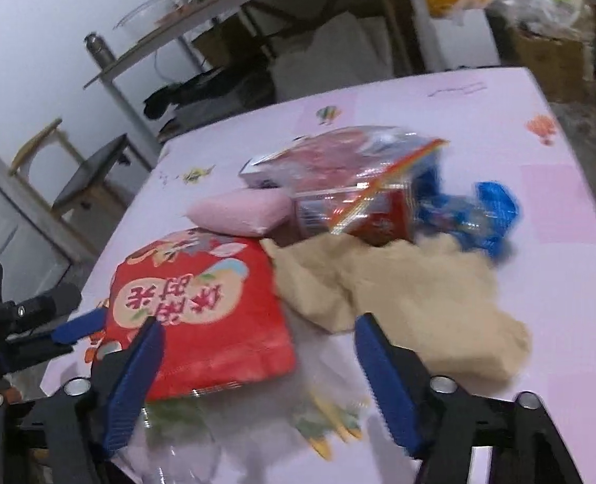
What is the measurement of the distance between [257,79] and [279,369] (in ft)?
3.982

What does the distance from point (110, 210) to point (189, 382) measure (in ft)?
4.307

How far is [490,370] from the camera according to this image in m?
0.142

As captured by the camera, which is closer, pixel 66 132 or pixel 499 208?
pixel 499 208

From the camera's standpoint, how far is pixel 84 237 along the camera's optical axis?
132.3cm

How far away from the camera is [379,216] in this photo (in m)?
0.218

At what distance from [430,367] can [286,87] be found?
1.211 m

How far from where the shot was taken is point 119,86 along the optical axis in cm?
128.3

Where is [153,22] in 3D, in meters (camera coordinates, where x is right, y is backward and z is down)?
(-0.535, -0.945, -0.857)

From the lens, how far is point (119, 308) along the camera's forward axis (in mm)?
218

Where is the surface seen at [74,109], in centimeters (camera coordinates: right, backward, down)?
(-115.7, -130.0, -71.0)

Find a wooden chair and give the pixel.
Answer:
(80, 169)

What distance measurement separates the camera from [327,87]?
47.47 inches

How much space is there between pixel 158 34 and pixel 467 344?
103.1 cm

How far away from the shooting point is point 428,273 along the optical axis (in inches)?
7.05

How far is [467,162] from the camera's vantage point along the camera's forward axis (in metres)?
0.283

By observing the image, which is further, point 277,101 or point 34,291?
point 34,291
